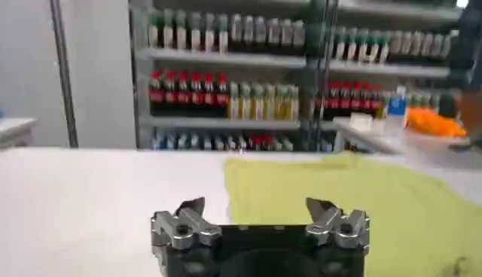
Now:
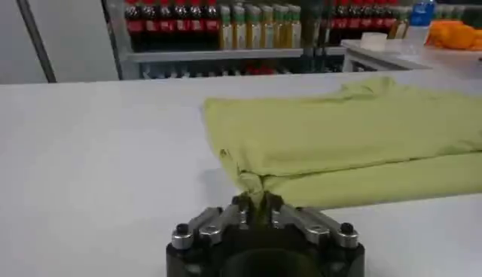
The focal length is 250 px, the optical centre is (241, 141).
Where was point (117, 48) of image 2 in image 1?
[138, 114]
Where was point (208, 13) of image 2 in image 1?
[219, 89]
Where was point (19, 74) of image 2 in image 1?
[45, 127]
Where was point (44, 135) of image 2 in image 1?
[91, 199]
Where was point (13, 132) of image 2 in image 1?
[69, 194]
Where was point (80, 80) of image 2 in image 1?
[98, 135]
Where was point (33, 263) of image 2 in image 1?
out of view
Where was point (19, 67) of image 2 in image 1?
[47, 120]
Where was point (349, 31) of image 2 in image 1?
[341, 110]
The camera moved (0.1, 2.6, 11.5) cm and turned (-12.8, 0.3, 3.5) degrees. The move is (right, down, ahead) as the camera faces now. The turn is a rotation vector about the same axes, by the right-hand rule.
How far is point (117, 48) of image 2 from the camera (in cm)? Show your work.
Same point in image 1: (138, 114)
Lens distortion: small
Corrected for the turn = (138, 114) rotated by (12.8, -0.3, -3.5) degrees = (128, 62)
Shift in y = 62 - 48 = 14 px
Pixels from centre = 62 - 141 = -79 px
Depth = (focal length · move down - pixels from centre · move ahead) / shift = (250 · 2.6 - (-79) · 11.5) / 14 = (650 - (-908.5)) / 14 = 1558.5 / 14 = 111.3 cm
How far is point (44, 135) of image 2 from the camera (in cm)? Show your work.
Same point in image 1: (91, 199)
Lens distortion: small
Corrected for the turn = (91, 199) rotated by (12.8, -0.3, -3.5) degrees = (96, 151)
Shift in x = 96 - 44 = 52 px
Pixels from centre = 96 - 241 = -145 px
Depth = (focal length · move right - pixels from centre · move ahead) / shift = (250 · 0.1 - (-145) · 11.5) / 52 = (25 - (-1667.5)) / 52 = 1692.5 / 52 = 32.5 cm
